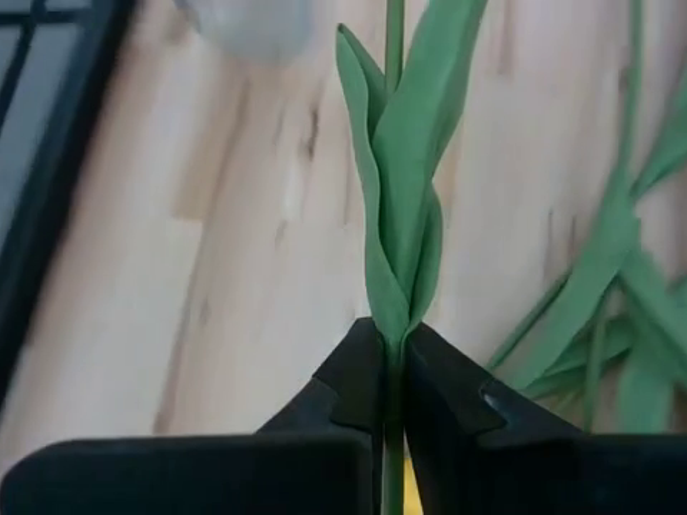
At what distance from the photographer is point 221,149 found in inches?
10.58

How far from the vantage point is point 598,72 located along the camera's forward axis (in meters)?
0.226

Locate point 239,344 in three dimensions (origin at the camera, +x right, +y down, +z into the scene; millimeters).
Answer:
(-52, 44, 233)

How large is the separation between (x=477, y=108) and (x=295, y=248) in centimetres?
11.8

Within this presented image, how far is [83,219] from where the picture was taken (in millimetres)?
279

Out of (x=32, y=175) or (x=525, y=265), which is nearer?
(x=525, y=265)

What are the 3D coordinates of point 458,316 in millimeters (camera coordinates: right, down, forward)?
(53, 27, 211)

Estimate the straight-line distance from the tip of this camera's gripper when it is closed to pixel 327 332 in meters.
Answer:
0.118

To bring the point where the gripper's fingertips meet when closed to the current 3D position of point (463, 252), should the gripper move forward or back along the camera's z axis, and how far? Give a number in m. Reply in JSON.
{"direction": "forward", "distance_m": 0.109}

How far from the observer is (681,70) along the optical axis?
21.6 cm

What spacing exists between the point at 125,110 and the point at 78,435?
0.194m

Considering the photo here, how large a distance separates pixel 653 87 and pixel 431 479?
0.748 feet

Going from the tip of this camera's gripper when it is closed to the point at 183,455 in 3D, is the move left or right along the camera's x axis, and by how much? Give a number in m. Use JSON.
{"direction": "left", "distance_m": 0.023}

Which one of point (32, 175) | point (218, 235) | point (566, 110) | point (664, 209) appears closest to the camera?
point (664, 209)

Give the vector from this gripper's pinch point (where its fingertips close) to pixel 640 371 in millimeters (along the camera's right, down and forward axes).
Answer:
(109, 26, 76)

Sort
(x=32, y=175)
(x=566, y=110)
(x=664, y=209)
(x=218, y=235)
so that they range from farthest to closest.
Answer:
(x=32, y=175)
(x=218, y=235)
(x=566, y=110)
(x=664, y=209)

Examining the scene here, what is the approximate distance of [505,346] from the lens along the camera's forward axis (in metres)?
0.202

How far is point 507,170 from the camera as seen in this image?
0.224m

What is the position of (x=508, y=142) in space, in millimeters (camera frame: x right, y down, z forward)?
(82, -57, 228)

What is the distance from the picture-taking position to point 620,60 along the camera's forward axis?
225mm

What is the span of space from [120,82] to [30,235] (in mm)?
113

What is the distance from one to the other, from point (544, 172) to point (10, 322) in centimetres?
29.3

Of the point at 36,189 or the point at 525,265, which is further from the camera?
the point at 36,189

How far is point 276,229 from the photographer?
0.807 ft

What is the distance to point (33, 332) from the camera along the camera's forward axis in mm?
265

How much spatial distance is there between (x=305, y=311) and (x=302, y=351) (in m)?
0.020

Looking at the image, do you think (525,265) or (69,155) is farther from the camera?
(69,155)
